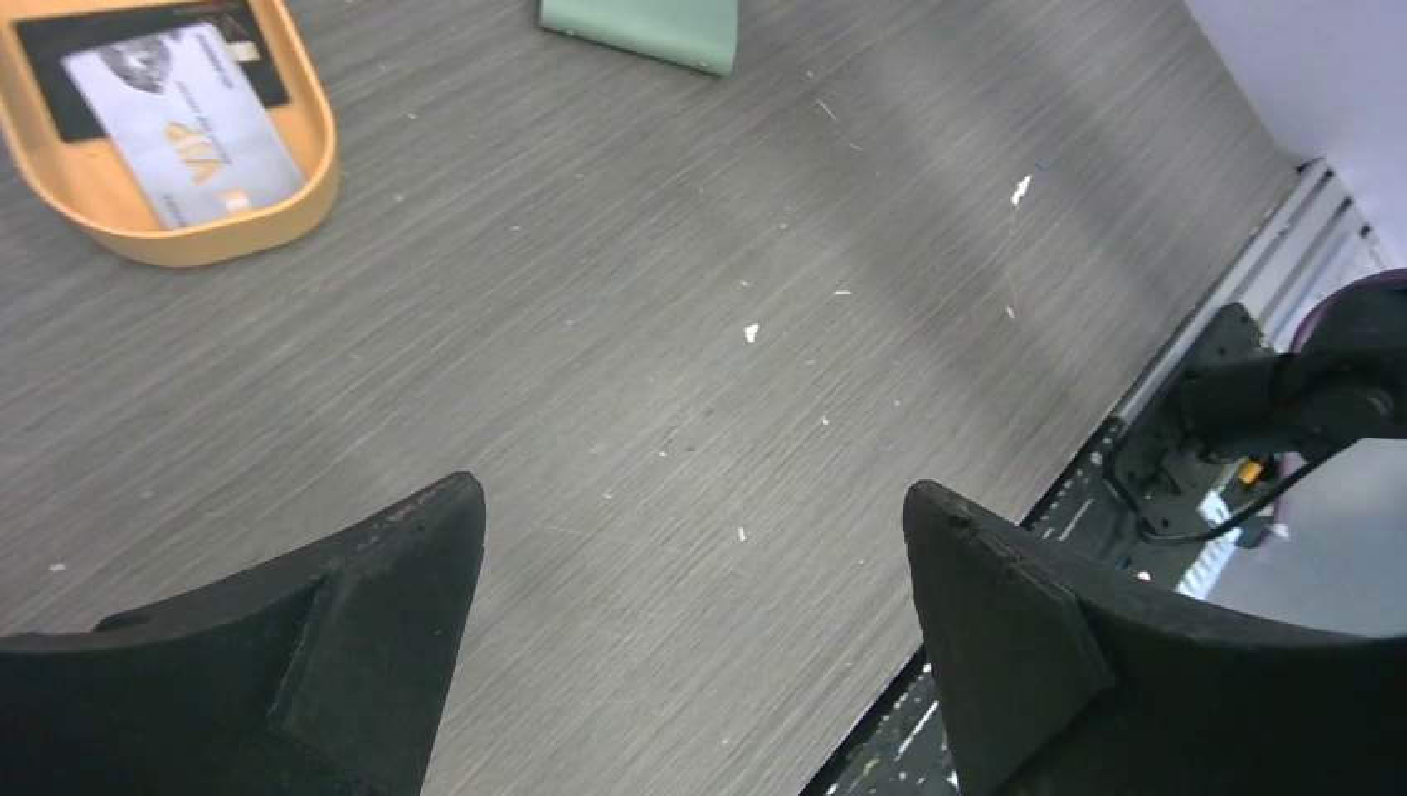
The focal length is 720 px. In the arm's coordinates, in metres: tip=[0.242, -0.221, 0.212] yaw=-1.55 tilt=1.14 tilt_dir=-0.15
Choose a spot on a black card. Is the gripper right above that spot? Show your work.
Black card: pixel (55, 37)
Spot straight below the gripper: (546, 536)
Gap right in the picture ≈ -0.207 m
Gap up in the picture ≈ 0.190 m
Picture right, in the arm's axes = (cos(yaw), sin(yaw)) = (cos(-1.55), sin(-1.55)) = (0.021, -1.000)
Picture up, in the arm's axes = (-sin(yaw), cos(yaw)) = (1.000, 0.021)
Move = gap right × picture right + gap up × picture up = -0.207 × (0.021, -1.000) + 0.190 × (1.000, 0.021) = (0.186, 0.211) m
Goal = tip + move = (0.242, -0.221) + (0.186, 0.211) = (0.428, -0.010) m
Length of the move = √(0.186² + 0.211²) = 0.281 m
Lined up (within 0.02 m)? 0.281 ≥ 0.02, so no
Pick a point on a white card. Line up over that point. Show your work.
White card: pixel (163, 83)
Spot straight below the gripper: (546, 536)
Gap right in the picture ≈ -0.169 m
Gap up in the picture ≈ 0.179 m
Picture right, in the arm's axes = (cos(yaw), sin(yaw)) = (cos(-1.55), sin(-1.55)) = (0.021, -1.000)
Picture up, in the arm's axes = (-sin(yaw), cos(yaw)) = (1.000, 0.021)
Move = gap right × picture right + gap up × picture up = -0.169 × (0.021, -1.000) + 0.179 × (1.000, 0.021) = (0.175, 0.173) m
Goal = tip + move = (0.242, -0.221) + (0.175, 0.173) = (0.417, -0.048) m
Length of the move = √(0.175² + 0.173²) = 0.246 m
Lined up to begin with (within 0.02 m)? 0.246 ≥ 0.02, so no
